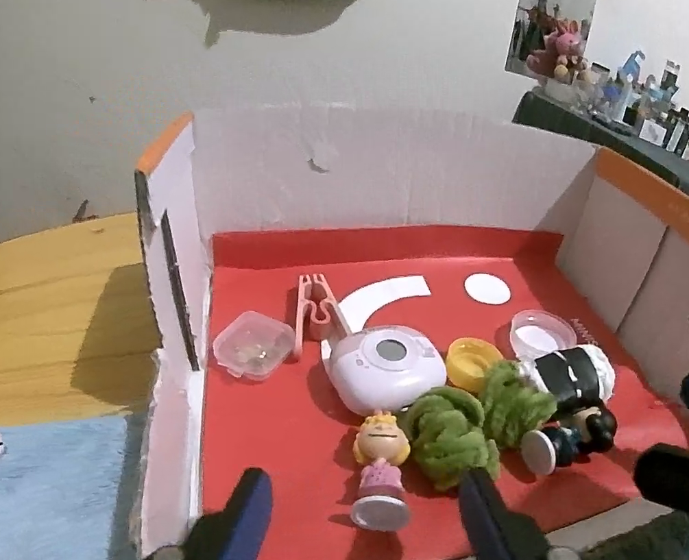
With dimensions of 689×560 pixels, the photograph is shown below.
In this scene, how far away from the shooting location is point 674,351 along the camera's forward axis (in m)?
0.196

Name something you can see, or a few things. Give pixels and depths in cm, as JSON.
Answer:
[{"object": "cardboard box", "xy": [364, 167], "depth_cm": 25.4}]

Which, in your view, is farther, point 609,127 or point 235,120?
point 609,127

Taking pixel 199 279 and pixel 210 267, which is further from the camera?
pixel 210 267

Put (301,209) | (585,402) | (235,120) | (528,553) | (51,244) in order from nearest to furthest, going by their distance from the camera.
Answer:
(528,553)
(585,402)
(235,120)
(301,209)
(51,244)

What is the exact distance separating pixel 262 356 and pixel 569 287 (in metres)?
0.227

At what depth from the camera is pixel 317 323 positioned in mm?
215

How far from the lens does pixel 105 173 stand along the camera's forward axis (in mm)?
1135

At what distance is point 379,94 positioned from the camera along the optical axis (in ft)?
3.873

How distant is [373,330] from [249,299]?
8.8cm

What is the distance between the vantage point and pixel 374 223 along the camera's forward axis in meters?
0.274

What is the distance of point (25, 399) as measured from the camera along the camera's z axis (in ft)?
0.597

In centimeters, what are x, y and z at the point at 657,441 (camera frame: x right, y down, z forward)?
(16.5, 7.6, 16.3)

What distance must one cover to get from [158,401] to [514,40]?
4.677 ft

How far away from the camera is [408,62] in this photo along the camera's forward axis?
1.131 metres

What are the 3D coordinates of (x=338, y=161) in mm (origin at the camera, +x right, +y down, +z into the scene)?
(-4, -73, 249)

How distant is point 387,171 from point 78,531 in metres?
0.254

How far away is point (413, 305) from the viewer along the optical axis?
25.5 centimetres
